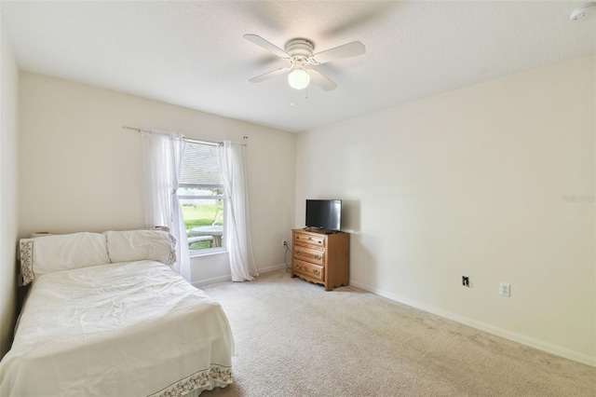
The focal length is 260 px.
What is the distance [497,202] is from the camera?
8.44ft

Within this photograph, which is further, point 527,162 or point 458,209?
point 458,209

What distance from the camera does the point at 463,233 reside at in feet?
9.20

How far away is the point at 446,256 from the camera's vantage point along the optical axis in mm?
2924

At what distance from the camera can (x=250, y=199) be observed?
439cm

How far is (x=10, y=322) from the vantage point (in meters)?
2.03

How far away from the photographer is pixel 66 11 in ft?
5.68

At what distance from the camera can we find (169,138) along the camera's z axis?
346 centimetres

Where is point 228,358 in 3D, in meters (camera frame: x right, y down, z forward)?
(-0.47, 1.09, 1.78)

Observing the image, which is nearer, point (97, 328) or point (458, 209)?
point (97, 328)

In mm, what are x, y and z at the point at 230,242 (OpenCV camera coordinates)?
(-1060, 694, 4102)

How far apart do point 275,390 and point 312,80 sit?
2529 millimetres

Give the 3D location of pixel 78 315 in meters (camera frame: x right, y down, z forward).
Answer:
(-1.33, 0.71, 1.58)

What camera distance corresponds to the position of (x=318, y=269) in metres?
3.81

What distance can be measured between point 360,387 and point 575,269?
6.69 feet

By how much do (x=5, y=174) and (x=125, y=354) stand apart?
5.21ft

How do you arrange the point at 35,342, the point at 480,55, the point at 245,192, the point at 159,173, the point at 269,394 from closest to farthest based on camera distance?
1. the point at 35,342
2. the point at 269,394
3. the point at 480,55
4. the point at 159,173
5. the point at 245,192

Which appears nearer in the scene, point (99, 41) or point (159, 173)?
point (99, 41)

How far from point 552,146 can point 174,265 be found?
168 inches

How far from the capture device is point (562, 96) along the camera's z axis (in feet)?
7.36

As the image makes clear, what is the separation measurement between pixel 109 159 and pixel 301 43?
2580 millimetres

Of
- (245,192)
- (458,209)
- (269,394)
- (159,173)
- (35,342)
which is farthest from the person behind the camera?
(245,192)

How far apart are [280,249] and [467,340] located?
3.04 m
